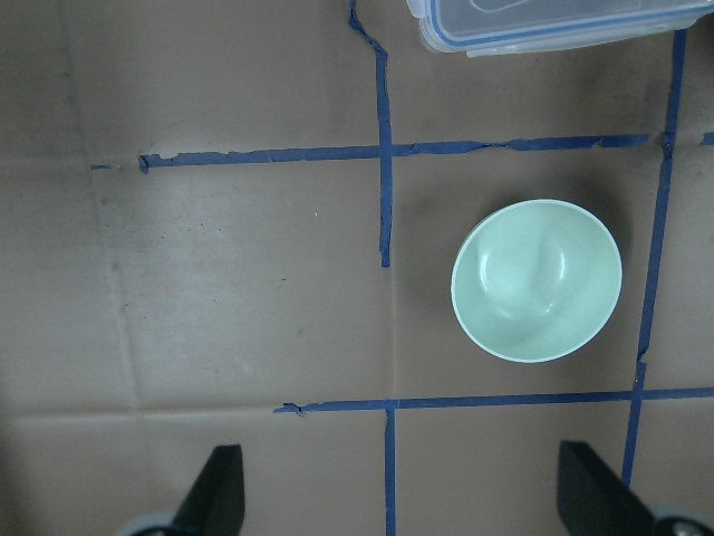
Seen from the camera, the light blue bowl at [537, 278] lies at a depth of 45.8 centimetres.
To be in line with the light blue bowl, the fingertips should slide 14.4 centimetres to the right.
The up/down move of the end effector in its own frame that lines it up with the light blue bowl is 2.1 centimetres up.
